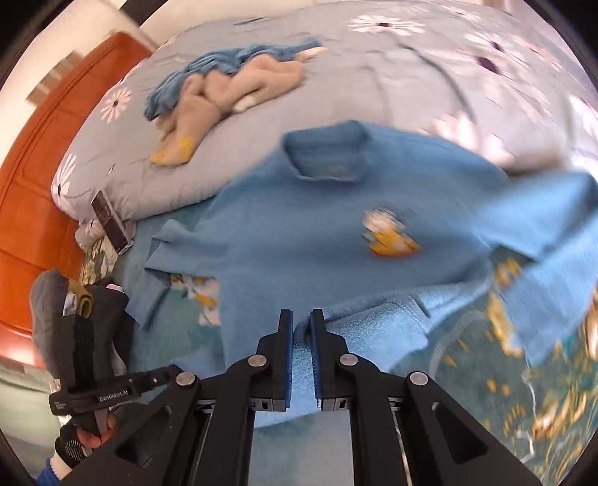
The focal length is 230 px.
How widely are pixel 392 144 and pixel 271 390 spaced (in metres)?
0.236

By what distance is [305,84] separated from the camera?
303mm

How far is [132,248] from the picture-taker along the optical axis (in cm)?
45.0

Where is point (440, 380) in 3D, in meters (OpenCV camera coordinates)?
(0.124, 0.109, 0.150)

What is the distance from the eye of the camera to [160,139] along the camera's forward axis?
43.9 centimetres

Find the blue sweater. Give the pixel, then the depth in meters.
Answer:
(318, 224), 0.234 meters

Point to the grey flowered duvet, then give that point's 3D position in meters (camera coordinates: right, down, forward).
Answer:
[336, 75], at (0.062, -0.290, 0.280)

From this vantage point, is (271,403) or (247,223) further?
(247,223)

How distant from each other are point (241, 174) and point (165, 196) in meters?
0.188

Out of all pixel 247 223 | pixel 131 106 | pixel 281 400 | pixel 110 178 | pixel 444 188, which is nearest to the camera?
pixel 281 400

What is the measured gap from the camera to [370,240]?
0.209m

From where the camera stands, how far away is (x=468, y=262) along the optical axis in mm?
164

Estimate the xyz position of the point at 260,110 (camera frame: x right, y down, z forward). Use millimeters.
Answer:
(-61, -237, 317)

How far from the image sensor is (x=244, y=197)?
11.70 inches

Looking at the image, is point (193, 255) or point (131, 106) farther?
point (131, 106)

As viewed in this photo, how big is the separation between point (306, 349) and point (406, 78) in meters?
0.343

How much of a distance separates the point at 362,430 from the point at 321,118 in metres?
0.305

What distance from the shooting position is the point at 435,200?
0.186 metres

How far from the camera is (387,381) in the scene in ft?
0.213
